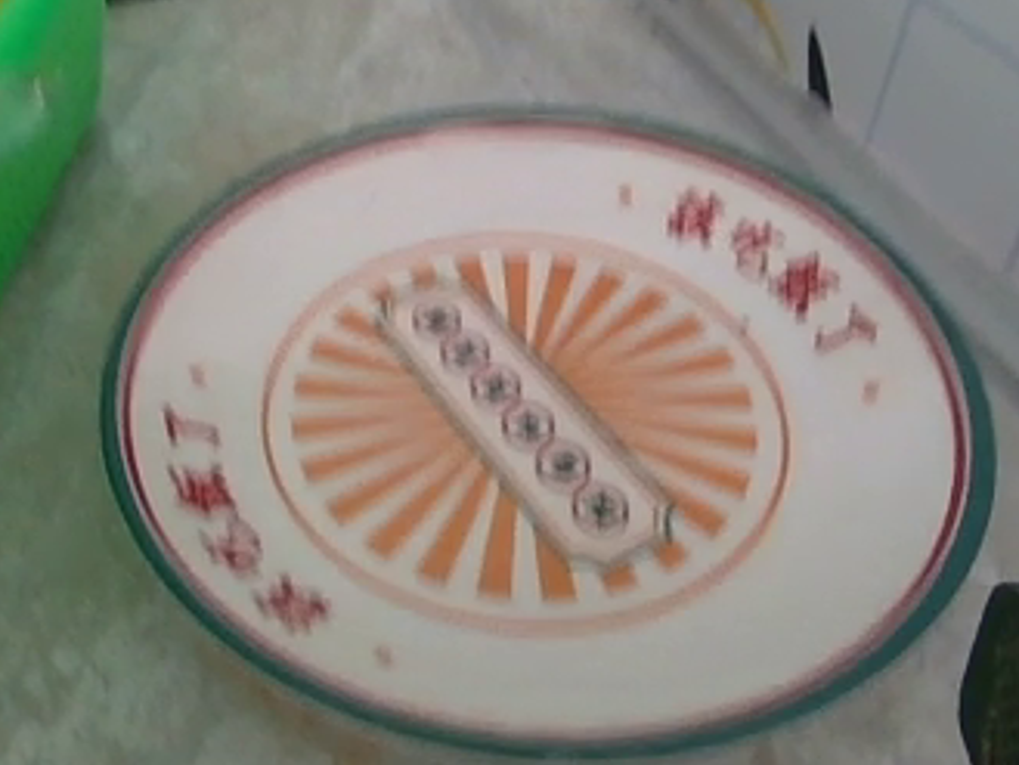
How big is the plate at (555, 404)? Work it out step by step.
True span ~ 19.0 cm
Edge pixels: (106, 435), (989, 435)
Span in pixels = 989 - 106 = 883 px
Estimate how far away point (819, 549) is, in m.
0.25
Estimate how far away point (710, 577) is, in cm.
25.2
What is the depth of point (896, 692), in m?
0.24
